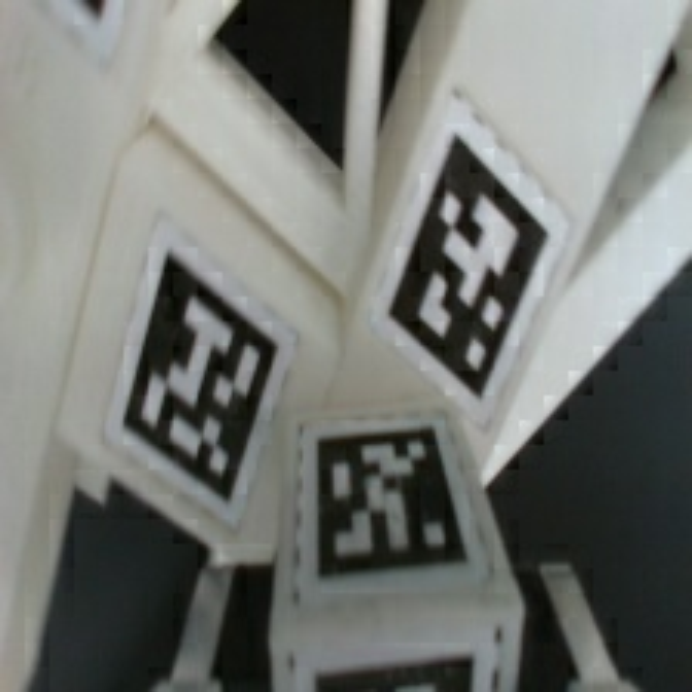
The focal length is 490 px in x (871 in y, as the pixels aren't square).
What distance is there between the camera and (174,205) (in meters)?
0.084

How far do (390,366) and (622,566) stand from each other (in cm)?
18.6

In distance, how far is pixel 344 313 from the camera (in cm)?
9.4

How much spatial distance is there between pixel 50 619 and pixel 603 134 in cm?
22.8

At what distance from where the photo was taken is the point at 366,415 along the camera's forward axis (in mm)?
92

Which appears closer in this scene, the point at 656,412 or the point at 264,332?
the point at 264,332

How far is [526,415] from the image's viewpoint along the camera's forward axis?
16.9 cm

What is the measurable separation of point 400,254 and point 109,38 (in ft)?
0.169

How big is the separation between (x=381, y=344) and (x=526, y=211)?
0.095ft

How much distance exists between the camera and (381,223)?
0.089 metres

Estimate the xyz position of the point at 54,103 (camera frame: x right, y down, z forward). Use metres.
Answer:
(-0.048, -0.022, 0.080)

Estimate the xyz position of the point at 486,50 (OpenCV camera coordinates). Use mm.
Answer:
(23, -27, 82)

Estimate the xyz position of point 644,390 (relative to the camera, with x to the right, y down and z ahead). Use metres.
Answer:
(0.123, 0.012, 0.205)

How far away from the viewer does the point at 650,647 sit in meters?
0.236

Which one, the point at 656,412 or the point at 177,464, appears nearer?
the point at 177,464

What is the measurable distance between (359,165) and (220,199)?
0.084 feet

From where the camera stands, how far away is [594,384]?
202 millimetres

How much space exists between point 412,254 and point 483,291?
0.54 inches

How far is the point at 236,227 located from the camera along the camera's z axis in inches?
3.44

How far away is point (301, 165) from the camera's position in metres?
0.090

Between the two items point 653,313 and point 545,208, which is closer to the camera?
point 545,208
